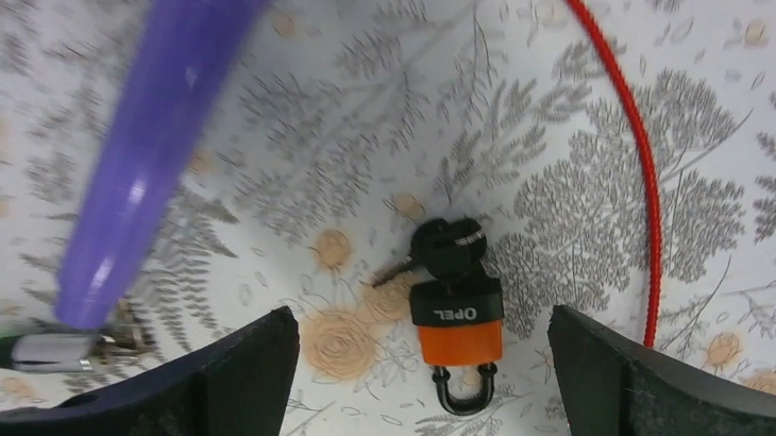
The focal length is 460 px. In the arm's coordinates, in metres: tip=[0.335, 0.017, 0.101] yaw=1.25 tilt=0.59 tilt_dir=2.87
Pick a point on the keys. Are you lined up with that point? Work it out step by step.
Keys: pixel (445, 242)
Going straight down, the gripper lands at: (430, 256)
Offset right in the image ~ 0.007 m
Offset up in the image ~ 0.007 m
Image right, in the arm's axes = (cos(yaw), sin(yaw)) = (cos(1.25), sin(1.25)) = (0.315, 0.949)
Image up, in the arm's axes = (-sin(yaw), cos(yaw)) = (-0.949, 0.315)
Move = offset right * image right + offset up * image up = 0.007 * (0.315, 0.949) + 0.007 * (-0.949, 0.315) = (-0.004, 0.009) m
New position = tip + move = (0.335, 0.017) + (-0.004, 0.009) = (0.331, 0.026) m
Length of the move = sqrt((-0.004)**2 + 0.009**2) = 0.010 m
Lined up (within 0.02 m)? 0.010 < 0.02, so yes
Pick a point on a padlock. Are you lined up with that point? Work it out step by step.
Padlock: pixel (457, 328)
Going straight down, the gripper lands at: (430, 256)
Offset right in the image ~ 0.013 m
Offset up in the image ~ -0.035 m
Image right, in the arm's axes = (cos(yaw), sin(yaw)) = (cos(1.25), sin(1.25)) = (0.315, 0.949)
Image up, in the arm's axes = (-sin(yaw), cos(yaw)) = (-0.949, 0.315)
Move = offset right * image right + offset up * image up = 0.013 * (0.315, 0.949) + (-0.035) * (-0.949, 0.315) = (0.037, 0.001) m
New position = tip + move = (0.335, 0.017) + (0.037, 0.001) = (0.372, 0.018) m
Length of the move = sqrt(0.037**2 + 0.001**2) = 0.037 m
Lined up (within 0.02 m)? 0.037 >= 0.02, so no
